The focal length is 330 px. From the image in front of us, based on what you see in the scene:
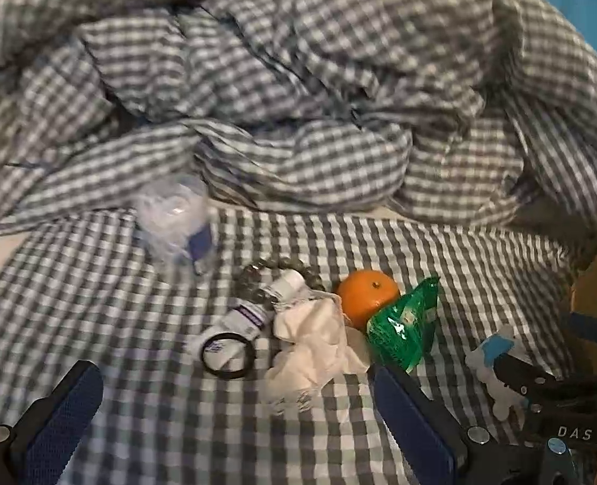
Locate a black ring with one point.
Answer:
(226, 362)

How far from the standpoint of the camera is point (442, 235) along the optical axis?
1.221 feet

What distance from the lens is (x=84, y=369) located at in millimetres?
86

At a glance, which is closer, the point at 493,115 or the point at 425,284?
the point at 425,284

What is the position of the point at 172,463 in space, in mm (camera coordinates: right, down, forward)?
(-72, 135, 158)

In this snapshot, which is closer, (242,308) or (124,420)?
(124,420)

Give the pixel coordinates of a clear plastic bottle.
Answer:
(174, 224)

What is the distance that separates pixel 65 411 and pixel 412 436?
0.101 metres

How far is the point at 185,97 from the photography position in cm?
33.3

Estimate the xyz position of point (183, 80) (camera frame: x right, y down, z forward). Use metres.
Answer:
(-0.119, -0.183, 0.321)

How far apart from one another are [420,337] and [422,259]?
12.9 centimetres

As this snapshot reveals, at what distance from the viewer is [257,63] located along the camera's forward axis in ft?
1.037

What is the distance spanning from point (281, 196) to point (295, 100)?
0.108 metres

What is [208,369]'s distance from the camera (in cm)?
21.8

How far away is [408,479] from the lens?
169mm

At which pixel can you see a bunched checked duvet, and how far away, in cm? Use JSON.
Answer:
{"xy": [250, 80], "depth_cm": 32.4}

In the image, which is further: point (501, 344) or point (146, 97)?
point (146, 97)

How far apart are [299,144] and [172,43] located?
0.187 meters

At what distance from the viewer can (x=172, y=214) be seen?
251 millimetres

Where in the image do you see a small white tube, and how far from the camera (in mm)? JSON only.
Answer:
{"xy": [255, 310], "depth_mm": 259}

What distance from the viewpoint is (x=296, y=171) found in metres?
0.365
